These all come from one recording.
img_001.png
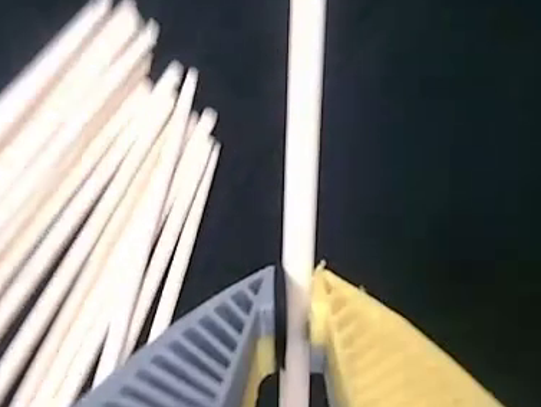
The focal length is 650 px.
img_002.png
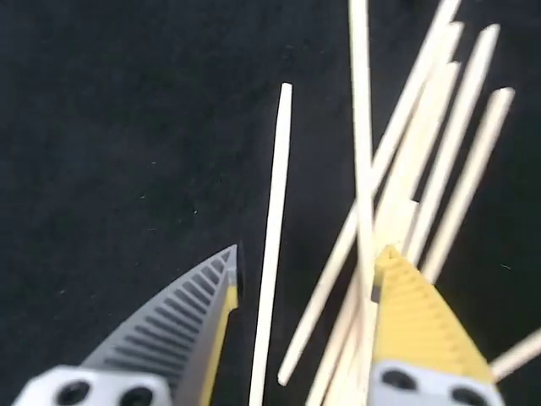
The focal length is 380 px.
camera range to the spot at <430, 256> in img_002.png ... 17.4 cm.
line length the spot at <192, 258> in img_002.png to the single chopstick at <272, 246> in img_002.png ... 3.5 cm.
